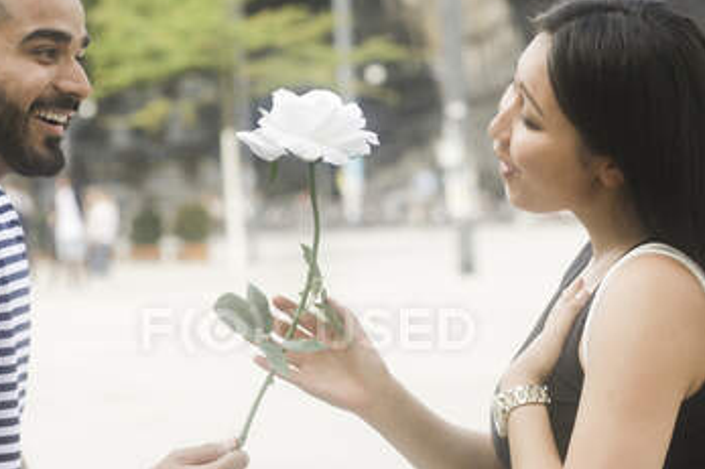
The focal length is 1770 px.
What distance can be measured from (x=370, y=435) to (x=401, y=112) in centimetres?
4231

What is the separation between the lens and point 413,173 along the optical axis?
52.5 m

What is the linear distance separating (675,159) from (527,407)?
1.18ft

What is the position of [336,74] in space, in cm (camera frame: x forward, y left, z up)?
(3259, 30, 295)

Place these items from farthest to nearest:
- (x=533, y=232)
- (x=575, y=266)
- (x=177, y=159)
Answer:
1. (x=177, y=159)
2. (x=533, y=232)
3. (x=575, y=266)

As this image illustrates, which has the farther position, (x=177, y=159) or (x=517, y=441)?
(x=177, y=159)

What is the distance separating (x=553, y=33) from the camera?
7.48 feet

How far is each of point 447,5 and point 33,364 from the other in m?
10.3

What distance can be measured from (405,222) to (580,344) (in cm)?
4219

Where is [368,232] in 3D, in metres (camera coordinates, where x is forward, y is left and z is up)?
(41.62, -0.38, 0.05)

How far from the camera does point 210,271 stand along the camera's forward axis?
28228 mm

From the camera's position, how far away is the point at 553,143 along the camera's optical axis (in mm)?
2246

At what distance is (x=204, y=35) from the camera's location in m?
28.7

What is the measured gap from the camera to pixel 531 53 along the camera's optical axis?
2.28m

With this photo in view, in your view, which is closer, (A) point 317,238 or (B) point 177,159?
(A) point 317,238

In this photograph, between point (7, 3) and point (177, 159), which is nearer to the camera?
point (7, 3)

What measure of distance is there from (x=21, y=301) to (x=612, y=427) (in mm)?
801

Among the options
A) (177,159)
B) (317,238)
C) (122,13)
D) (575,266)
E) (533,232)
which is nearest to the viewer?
(317,238)

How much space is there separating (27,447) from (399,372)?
4.01 meters

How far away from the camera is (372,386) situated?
2391 mm

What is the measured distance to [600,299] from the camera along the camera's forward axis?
2.12 metres

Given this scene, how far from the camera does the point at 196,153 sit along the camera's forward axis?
52.7 meters

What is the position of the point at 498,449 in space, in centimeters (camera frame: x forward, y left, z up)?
(246, -20, -30)
